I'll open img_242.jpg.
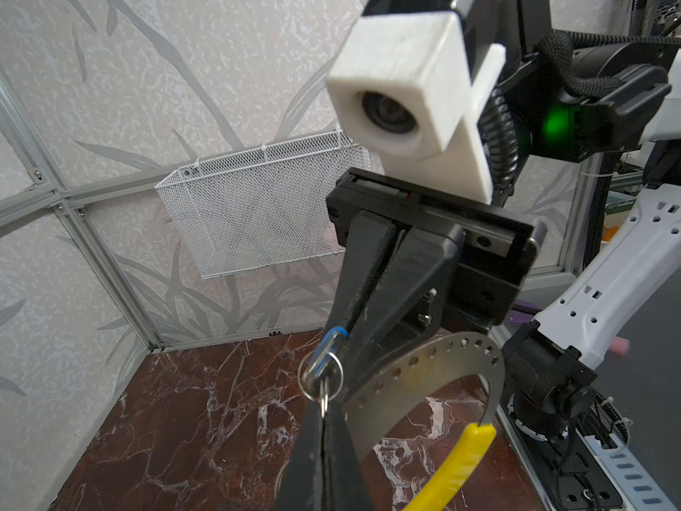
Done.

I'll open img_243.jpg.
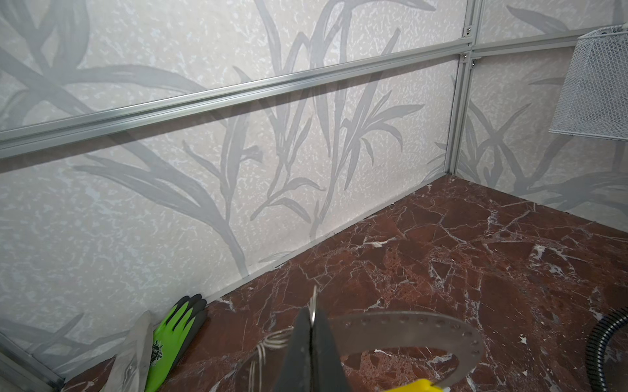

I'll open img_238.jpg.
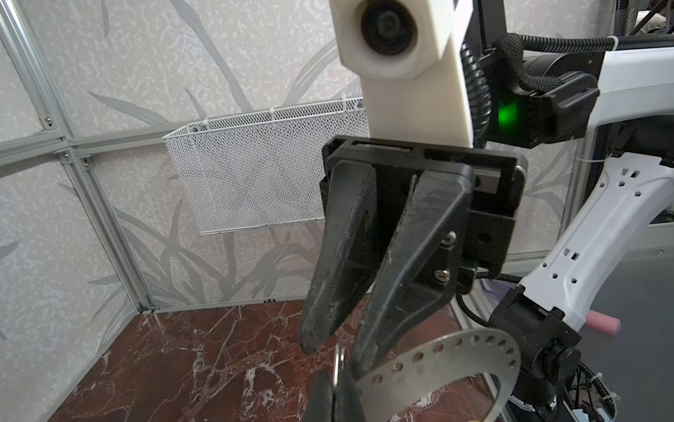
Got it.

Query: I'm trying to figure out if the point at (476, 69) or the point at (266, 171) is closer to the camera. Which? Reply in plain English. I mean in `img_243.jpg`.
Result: Between the point at (266, 171) and the point at (476, 69), the nearer to the camera turns out to be the point at (266, 171).
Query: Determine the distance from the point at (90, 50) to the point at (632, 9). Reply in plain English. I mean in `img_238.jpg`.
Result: The vector from the point at (90, 50) to the point at (632, 9) has a length of 0.923 m.
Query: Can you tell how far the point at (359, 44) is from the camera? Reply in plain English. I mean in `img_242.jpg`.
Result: The point at (359, 44) has a depth from the camera of 0.077 m.
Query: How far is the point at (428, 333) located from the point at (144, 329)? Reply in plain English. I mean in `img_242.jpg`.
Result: The direct distance between the point at (428, 333) and the point at (144, 329) works out to 0.778 m.
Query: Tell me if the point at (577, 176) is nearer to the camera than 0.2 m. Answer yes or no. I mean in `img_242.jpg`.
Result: No.
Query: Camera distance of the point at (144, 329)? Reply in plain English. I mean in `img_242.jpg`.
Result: Looking through the camera, the point at (144, 329) is about 0.694 m away.
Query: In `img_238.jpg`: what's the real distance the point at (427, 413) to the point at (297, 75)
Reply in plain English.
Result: Measured in 3D, the distance from the point at (427, 413) to the point at (297, 75) is 0.560 m.
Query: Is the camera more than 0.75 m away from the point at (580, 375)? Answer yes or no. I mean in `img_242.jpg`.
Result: No.
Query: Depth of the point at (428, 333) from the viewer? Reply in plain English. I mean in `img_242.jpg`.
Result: The camera sees the point at (428, 333) at a depth of 0.151 m.
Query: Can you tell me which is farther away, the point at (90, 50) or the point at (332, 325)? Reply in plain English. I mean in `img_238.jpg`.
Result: As for the point at (90, 50) and the point at (332, 325), the farther away is the point at (90, 50).
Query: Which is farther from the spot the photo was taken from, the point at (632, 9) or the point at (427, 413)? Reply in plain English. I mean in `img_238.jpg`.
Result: Given the point at (632, 9) and the point at (427, 413), the farther one from the lens is the point at (632, 9).
